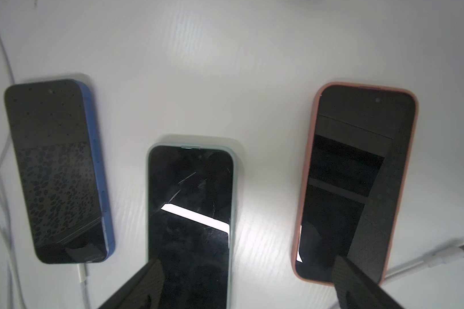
[INFO] the phone at column 51, row 116 lateral position vs fingertips (centimetres): 16.2 left
[INFO] depth at the phone at column 51, row 116 (centimetres): 15.9
[INFO] gripper-frame up/down to the phone at column 51, row 116 (centimetres): 4.7 up
